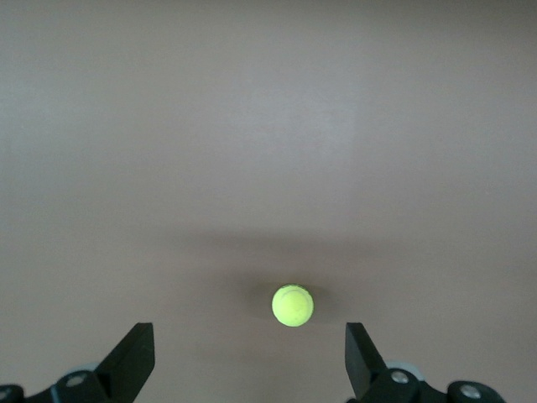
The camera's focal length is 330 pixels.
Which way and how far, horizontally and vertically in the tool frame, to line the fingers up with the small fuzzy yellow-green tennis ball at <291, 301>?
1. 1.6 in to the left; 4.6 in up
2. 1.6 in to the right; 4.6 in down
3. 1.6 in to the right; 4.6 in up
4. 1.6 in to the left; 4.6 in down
2
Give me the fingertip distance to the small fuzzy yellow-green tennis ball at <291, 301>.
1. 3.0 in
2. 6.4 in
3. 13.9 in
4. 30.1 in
3
